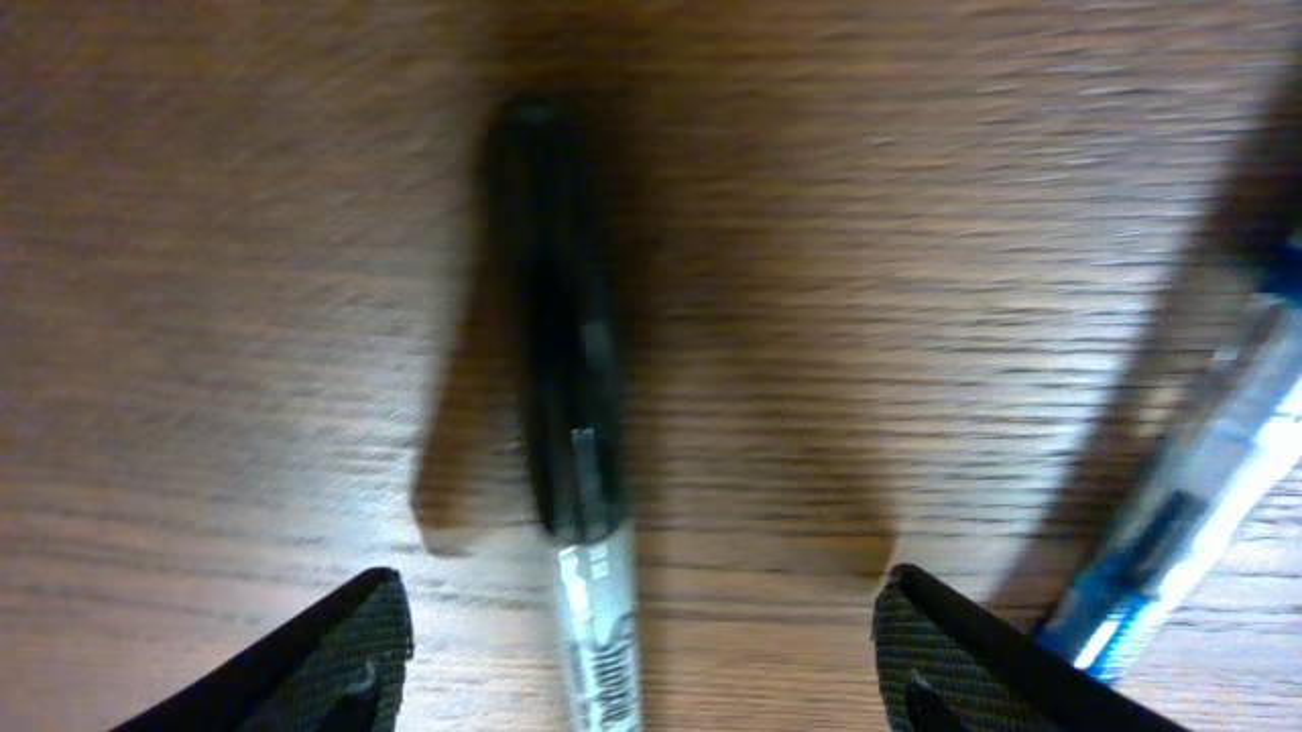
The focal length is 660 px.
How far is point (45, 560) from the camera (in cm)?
11.2
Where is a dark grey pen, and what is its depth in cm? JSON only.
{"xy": [544, 222], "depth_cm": 6.9}
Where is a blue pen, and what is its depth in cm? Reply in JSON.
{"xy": [1231, 446], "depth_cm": 7.3}
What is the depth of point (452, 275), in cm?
7.8
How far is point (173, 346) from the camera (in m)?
0.09
